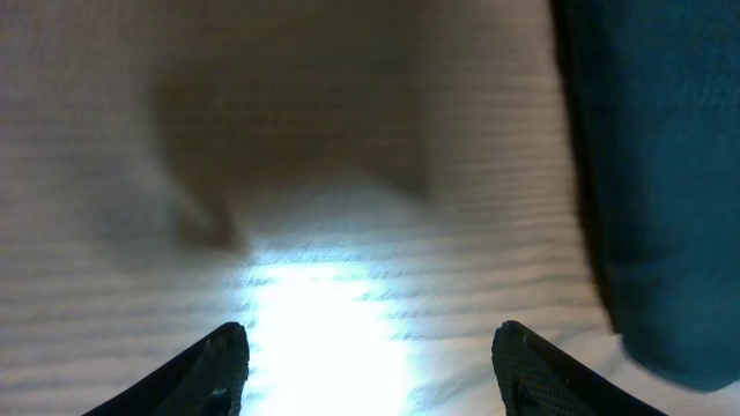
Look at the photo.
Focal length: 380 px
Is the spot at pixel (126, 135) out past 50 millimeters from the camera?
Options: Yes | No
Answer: Yes
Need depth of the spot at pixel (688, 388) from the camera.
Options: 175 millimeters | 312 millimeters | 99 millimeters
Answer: 175 millimeters
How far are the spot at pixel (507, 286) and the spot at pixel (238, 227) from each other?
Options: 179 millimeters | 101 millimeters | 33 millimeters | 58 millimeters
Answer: 101 millimeters
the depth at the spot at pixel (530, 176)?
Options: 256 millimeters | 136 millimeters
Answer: 136 millimeters
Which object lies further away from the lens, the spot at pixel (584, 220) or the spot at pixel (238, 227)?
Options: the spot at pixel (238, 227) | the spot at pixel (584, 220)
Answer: the spot at pixel (584, 220)
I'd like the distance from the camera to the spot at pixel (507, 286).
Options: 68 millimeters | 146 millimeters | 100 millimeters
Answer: 146 millimeters
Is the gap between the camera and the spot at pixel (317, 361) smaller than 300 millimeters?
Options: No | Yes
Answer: Yes
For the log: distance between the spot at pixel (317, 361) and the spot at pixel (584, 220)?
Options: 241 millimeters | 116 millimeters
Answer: 116 millimeters
